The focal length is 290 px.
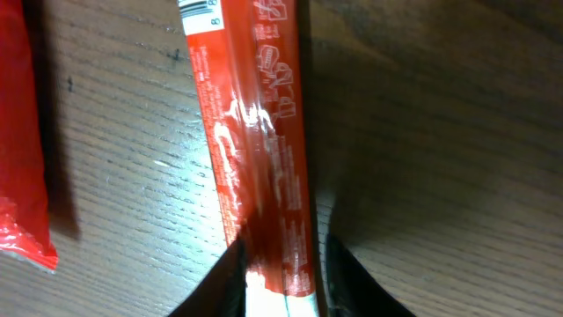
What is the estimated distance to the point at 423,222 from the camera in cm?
9.2

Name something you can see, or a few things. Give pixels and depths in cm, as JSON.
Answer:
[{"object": "red stick packet", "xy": [263, 132], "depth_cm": 7.7}]

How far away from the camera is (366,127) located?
0.276 ft

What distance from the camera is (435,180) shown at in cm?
8.7

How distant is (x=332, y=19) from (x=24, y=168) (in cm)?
10.4

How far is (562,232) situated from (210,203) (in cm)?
11.2

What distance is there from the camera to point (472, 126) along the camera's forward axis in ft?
0.263

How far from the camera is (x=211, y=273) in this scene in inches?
2.78

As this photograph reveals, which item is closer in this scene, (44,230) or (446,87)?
(446,87)

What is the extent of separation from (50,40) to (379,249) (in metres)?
0.125

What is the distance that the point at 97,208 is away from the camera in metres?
0.106

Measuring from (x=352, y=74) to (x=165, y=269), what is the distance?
0.099 m

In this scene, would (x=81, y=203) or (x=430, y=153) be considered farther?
(x=81, y=203)

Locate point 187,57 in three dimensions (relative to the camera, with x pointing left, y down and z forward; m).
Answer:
(0.027, -0.029, 0.084)

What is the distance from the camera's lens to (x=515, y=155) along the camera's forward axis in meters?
0.081

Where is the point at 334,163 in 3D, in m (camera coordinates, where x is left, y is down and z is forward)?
(-0.017, 0.002, 0.089)

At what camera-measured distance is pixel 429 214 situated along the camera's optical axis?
91 millimetres
